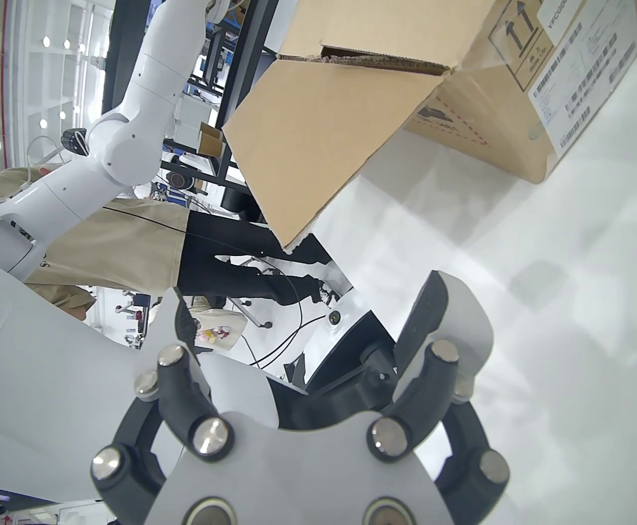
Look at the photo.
[request] Quick sanity check: the spot at x=474, y=130 more than 0.3 m out from the camera?
[reply] No.
[request] Determine whether the spot at x=441, y=203 is positioned farther from the camera than the spot at x=208, y=247.
[reply] No.
[request] Which is farther away in this picture, the spot at x=434, y=389 or the spot at x=564, y=231?
[reply] The spot at x=564, y=231.
